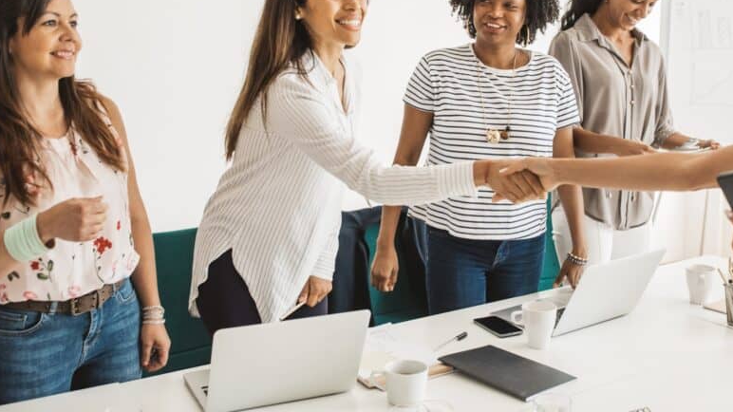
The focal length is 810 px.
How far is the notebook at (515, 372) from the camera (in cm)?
162.7
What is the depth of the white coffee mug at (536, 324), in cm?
177.9
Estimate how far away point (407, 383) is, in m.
1.472
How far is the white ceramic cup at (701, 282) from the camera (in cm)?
216.8
